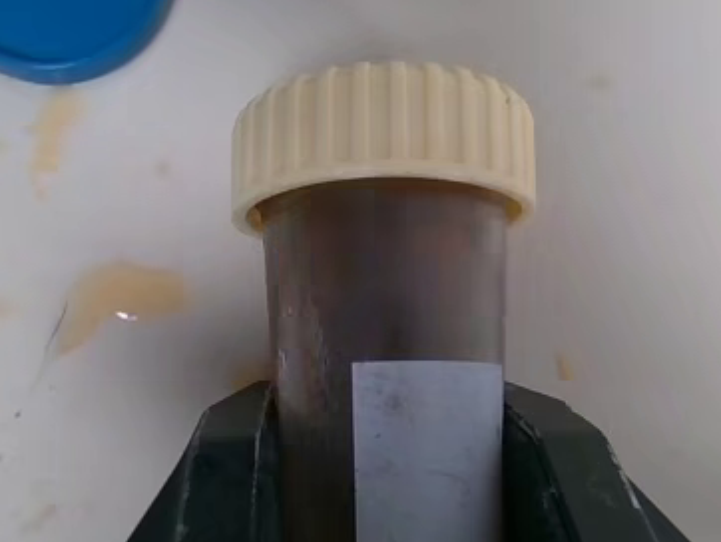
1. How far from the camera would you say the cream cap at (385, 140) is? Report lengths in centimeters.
About 7.9cm from the camera.
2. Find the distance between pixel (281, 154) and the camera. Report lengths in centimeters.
I'd say 8.2cm.
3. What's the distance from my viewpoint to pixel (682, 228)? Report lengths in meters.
It's roughly 0.113m from the lens.
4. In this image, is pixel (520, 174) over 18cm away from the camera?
no
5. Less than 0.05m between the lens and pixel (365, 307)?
no
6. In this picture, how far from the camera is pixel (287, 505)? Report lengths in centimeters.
I'd say 7.9cm.
